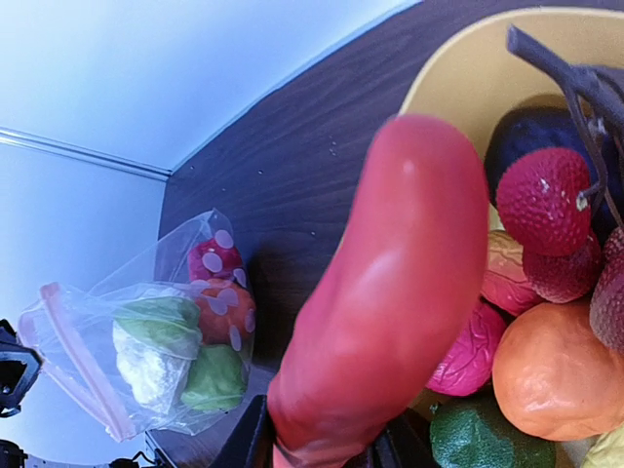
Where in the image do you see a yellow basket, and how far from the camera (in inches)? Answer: (458,68), 5.2 inches
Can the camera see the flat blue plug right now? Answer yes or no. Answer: no
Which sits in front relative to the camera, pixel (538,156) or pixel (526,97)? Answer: pixel (538,156)
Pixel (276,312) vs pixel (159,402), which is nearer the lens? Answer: pixel (159,402)
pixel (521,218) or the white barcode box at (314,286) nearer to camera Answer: can't see any white barcode box
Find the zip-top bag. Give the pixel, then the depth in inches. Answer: (146,341), 8.9 inches
